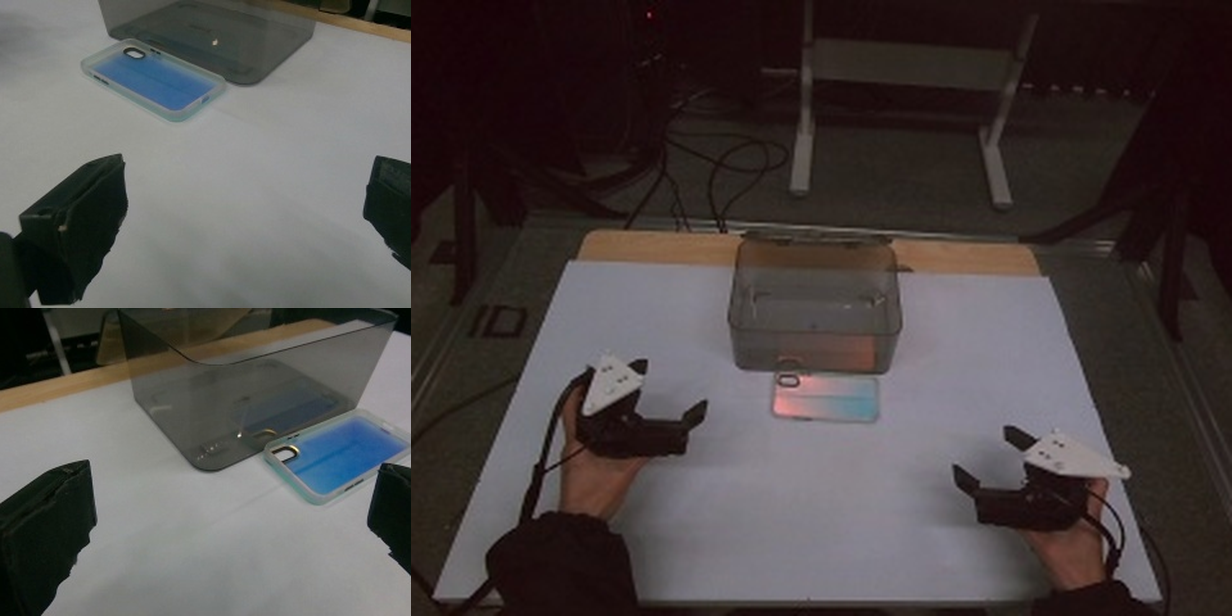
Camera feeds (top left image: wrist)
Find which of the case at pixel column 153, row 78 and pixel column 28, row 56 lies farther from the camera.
Pixel column 28, row 56.
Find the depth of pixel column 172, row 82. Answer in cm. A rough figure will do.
28 centimetres.
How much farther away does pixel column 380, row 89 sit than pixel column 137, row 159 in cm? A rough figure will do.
5 centimetres.
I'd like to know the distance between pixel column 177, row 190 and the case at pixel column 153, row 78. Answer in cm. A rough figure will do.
14 centimetres.
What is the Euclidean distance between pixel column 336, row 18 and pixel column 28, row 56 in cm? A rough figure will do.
42 centimetres.
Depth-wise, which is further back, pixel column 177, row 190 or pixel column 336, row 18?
Pixel column 336, row 18.
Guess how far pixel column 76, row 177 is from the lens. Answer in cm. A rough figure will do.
7 centimetres.
